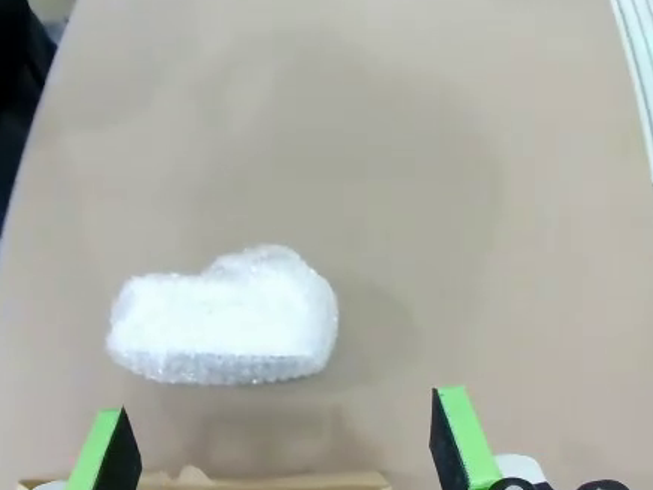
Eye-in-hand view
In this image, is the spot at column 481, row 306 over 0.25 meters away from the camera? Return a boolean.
true

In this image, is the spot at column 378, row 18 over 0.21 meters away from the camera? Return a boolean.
true

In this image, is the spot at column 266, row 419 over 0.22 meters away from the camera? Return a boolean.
true

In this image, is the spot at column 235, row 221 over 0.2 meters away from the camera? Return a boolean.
true

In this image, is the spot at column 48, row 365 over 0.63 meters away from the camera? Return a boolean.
false

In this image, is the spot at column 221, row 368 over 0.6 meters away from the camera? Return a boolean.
false

